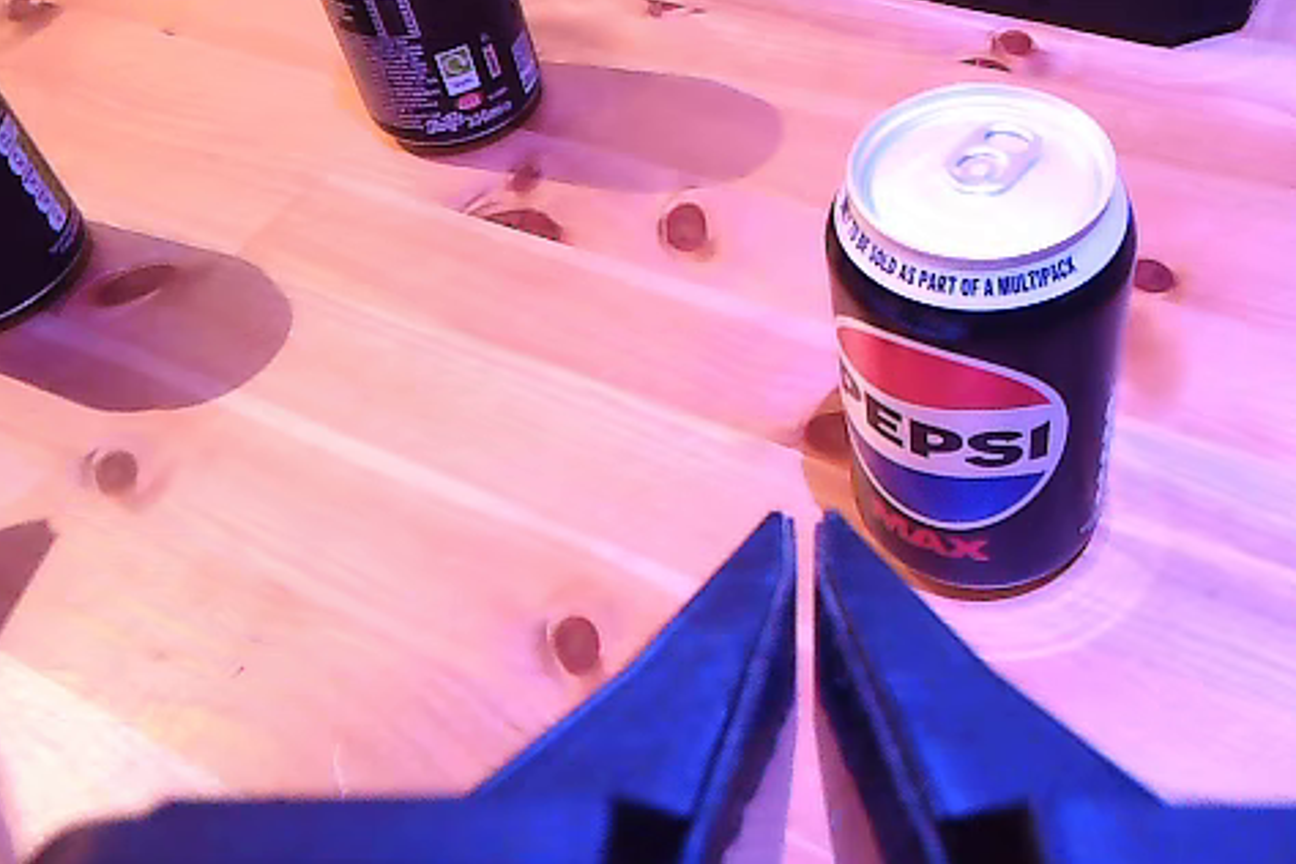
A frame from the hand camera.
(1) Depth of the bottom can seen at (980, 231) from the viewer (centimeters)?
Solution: Around 23.9 centimeters.
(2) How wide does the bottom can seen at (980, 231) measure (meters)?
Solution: Around 0.058 meters.
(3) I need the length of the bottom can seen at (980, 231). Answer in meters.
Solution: Around 0.121 meters.
